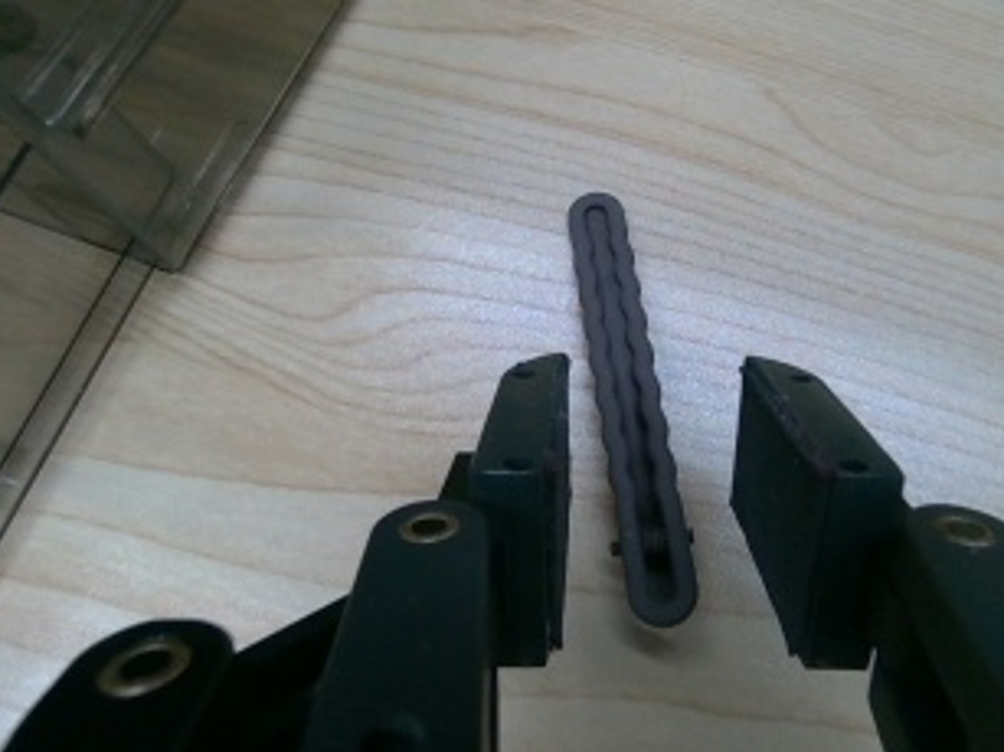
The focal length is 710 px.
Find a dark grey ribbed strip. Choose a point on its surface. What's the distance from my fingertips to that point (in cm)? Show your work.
Where the fingertips would meet: at (653, 433), depth ≈ 11.2 cm
Dark grey ribbed strip: at (626, 377), depth ≈ 12.3 cm
Ahead = object depth − fingertip depth = 12.3 − 11.2 = 1.1 cm
Right of the fingertips ≈ -0.4 cm
Down from the fingertips ≈ -0.9 cm
Total distance = √(ahead² + right² + down²) = √(1.1² + (-0.4)² + (-0.9)²) = 1.5 cm
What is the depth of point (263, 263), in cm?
13.6
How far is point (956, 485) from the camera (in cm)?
12.7
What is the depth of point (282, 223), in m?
0.14
